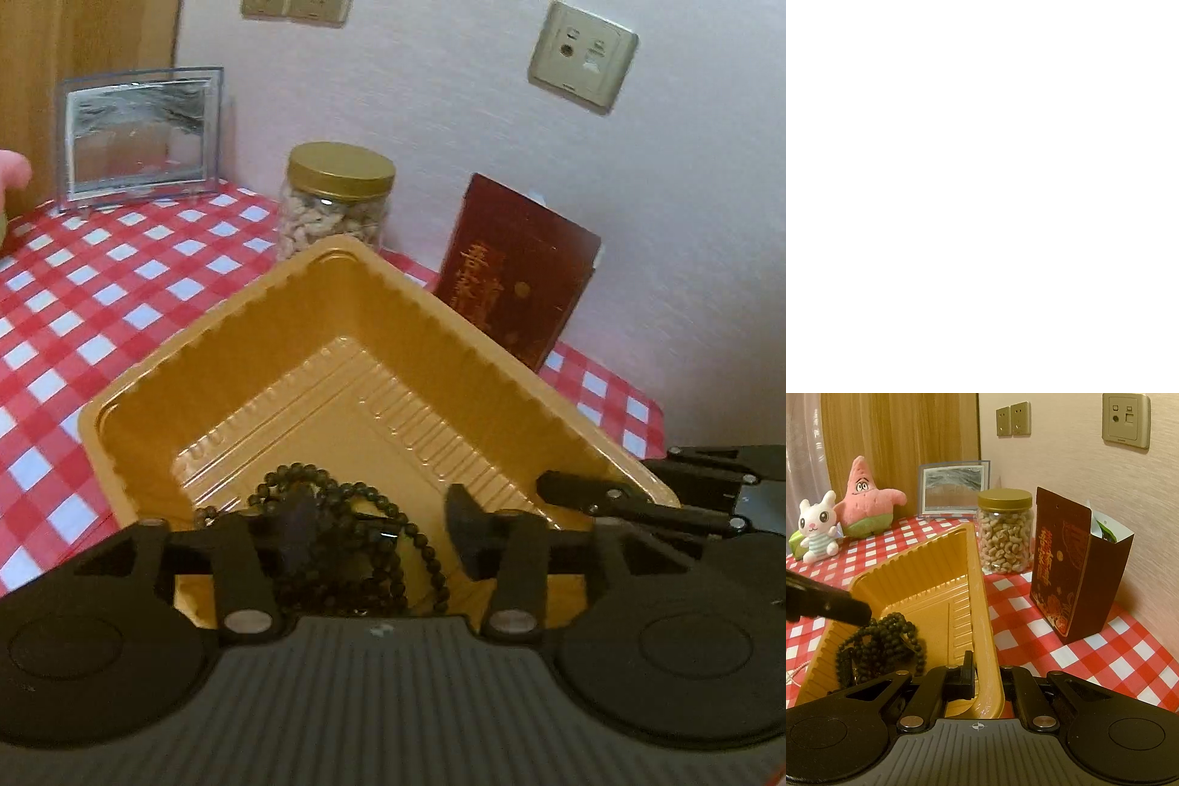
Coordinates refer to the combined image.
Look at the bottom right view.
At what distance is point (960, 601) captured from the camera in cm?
24.5

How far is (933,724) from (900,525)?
2.192ft

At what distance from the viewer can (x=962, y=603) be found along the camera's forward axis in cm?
24.1

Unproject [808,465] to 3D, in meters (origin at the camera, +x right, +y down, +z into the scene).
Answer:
(-1.131, -0.842, 0.985)

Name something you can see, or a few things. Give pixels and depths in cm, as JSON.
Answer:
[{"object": "checked cloth", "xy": [1084, 653], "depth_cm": 25.0}]

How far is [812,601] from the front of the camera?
10.2 centimetres

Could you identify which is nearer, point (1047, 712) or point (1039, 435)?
point (1047, 712)

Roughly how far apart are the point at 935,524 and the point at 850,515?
24.4 centimetres

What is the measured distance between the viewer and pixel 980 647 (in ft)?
0.366

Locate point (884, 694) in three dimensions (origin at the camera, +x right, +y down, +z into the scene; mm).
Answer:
(-34, 36, 66)

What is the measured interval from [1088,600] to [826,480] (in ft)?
5.270

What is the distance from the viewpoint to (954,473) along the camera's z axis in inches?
22.88

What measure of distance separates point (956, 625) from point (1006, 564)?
198 millimetres

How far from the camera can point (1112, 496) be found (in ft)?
0.923

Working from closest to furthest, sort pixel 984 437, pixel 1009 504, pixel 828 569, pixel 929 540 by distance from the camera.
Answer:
pixel 929 540, pixel 1009 504, pixel 828 569, pixel 984 437

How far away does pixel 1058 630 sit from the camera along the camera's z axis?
0.883ft

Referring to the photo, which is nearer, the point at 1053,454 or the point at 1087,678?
the point at 1087,678

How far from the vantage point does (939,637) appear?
21.1 centimetres
